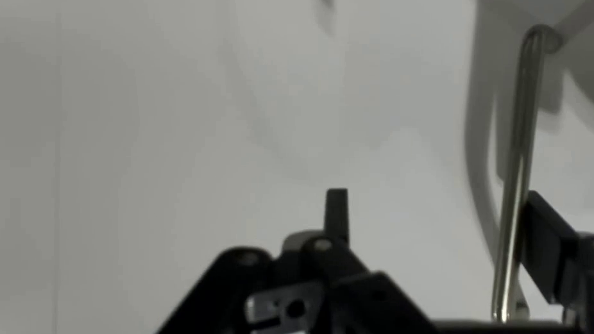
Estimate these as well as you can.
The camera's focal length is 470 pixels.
**please estimate depth for the point at (433, 38)**
19.9 cm

**Taking 60 cm as the threshold, is the cabinet at (216, 124) beyond it from the camera? Answer yes or no.**
no

**Which sits closer to the camera, the point at (156, 41) or the point at (365, 233), in this frame?**
the point at (365, 233)

**How far from the camera would you say the point at (378, 226) is?**
22.1 cm

**Would you say the point at (78, 320) or the point at (185, 140) is farther from the camera?**
the point at (78, 320)

**I want to know how far the cabinet at (216, 124) is from the point at (365, 233).**
11.5 cm

**Where along the depth axis is the point at (116, 25), counting from the camera?**
33.5 cm

